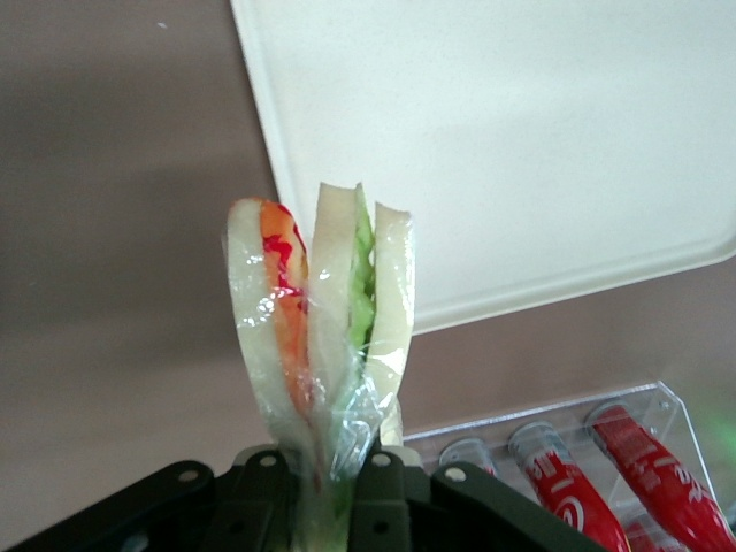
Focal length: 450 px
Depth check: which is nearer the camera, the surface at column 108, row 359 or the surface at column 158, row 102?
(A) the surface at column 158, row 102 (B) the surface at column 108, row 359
A
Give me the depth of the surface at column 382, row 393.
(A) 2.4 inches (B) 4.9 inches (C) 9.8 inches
B
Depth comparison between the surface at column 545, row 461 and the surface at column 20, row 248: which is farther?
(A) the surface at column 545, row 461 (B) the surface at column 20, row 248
A
